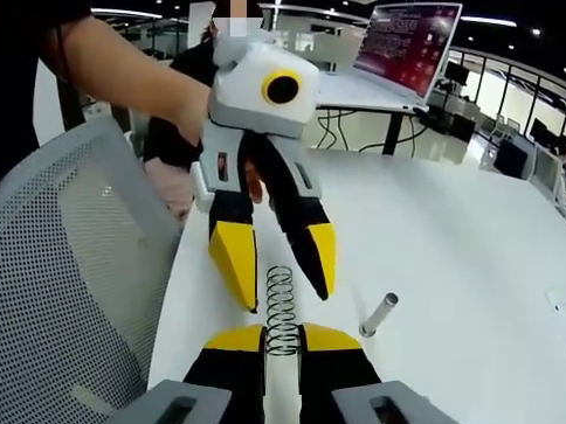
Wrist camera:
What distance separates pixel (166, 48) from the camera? 4.073 m
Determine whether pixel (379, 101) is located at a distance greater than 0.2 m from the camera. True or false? true
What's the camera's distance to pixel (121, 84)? 0.206 m
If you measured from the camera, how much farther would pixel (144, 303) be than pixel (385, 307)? 0.031 m
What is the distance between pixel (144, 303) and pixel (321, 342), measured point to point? 0.198 m
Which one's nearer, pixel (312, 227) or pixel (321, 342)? pixel (321, 342)
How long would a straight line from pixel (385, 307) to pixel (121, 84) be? 0.342 m
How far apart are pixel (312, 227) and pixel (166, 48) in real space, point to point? 5.864 m
